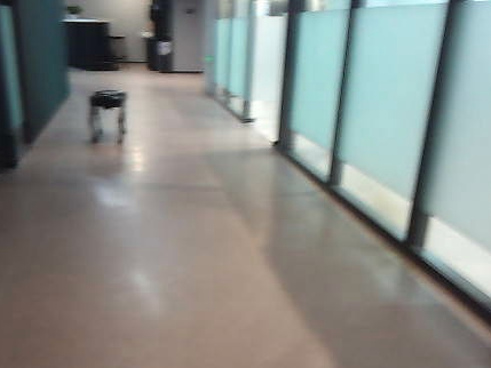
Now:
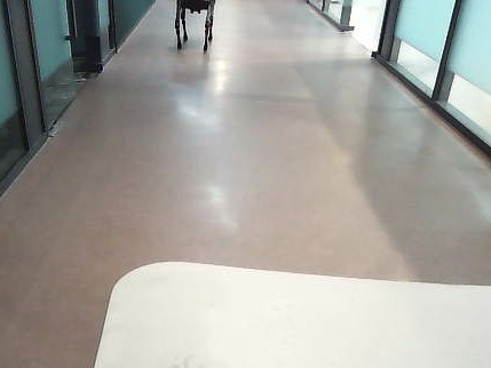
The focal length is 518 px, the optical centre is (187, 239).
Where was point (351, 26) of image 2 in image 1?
[252, 119]
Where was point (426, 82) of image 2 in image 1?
[320, 169]
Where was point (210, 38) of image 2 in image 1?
[122, 132]
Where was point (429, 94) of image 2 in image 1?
[324, 179]
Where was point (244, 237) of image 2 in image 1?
[165, 328]
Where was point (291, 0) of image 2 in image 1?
[197, 95]
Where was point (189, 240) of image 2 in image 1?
[111, 336]
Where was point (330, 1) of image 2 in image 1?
[231, 96]
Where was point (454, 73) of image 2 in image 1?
[344, 161]
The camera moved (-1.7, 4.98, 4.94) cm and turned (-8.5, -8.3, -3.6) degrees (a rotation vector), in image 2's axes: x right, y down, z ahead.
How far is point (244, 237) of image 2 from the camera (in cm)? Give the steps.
Same point in image 1: (165, 328)
Lens distortion: small
Corrected for the turn = (165, 328) rotated by (8.5, 8.3, 3.6) degrees = (237, 251)
Shift in y = 251 - 237 = 14 px
Pixels from centre = 251 - 239 = 12 px
Depth = (focal length · move down - pixels from centre · move ahead) / shift = (518 · 4.98 - 12 · 4.94) / 14 = (2579.64 - 59.28) / 14 = 2520.36 / 14 = 180.0 cm
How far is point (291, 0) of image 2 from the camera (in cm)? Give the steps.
Same point in image 1: (197, 95)
Lens distortion: small
Corrected for the turn = (197, 95) rotated by (8.5, 8.3, 3.6) degrees = (288, 8)
Shift in y = 8 - 0 = 8 px, too small to triangulate
Depth ≈ 574.1 cm
